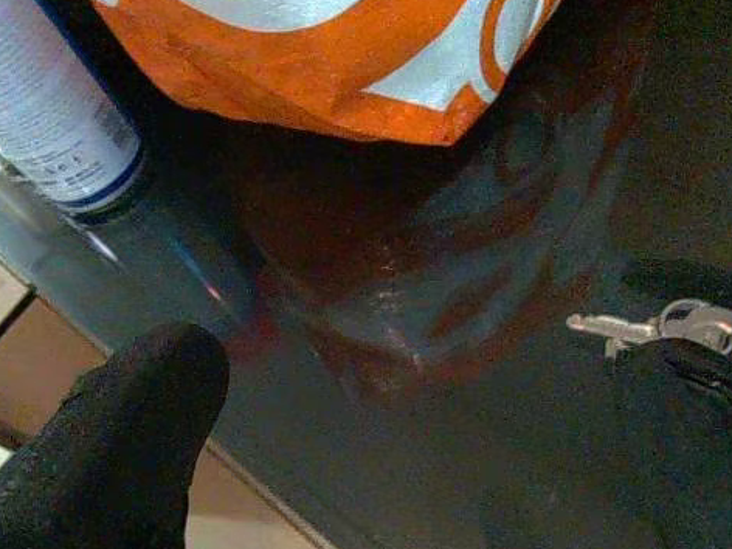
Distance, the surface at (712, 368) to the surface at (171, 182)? 28.7 cm
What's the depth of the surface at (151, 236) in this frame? 30.7 cm
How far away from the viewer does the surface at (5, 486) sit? 6.1 cm
